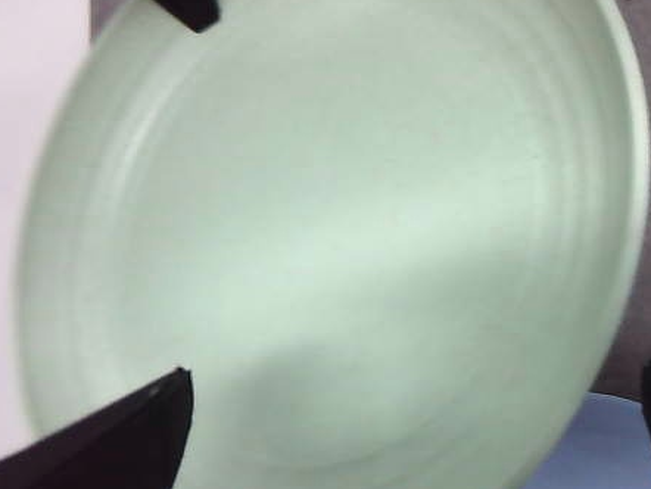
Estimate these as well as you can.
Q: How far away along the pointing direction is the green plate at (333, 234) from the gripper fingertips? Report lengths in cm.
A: 6.6 cm.
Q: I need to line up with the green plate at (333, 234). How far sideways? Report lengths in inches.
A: 1.0 in left.
